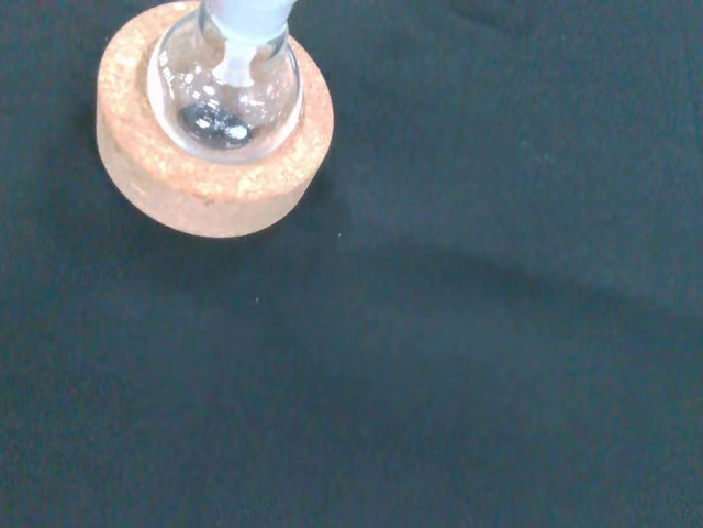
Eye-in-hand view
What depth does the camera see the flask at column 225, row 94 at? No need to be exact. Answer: I'd say 8 in.
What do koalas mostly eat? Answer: Koalas mostly eat eucalyptus leaves.
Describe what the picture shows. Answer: A clear, round-bottomed glass vessel sits in a cork ring on a dark surface.
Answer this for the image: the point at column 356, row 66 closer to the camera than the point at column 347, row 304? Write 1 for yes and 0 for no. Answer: 0
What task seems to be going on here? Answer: It looks like lab glassware is being handled or set in place on a stand, though no gripper is in view.
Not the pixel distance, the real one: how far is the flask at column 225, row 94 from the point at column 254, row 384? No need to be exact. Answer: Around 4 in.
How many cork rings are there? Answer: Just one
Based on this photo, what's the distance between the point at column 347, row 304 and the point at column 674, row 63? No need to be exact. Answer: My estimate is 10 in.
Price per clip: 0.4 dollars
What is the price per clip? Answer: 0.4 dollars
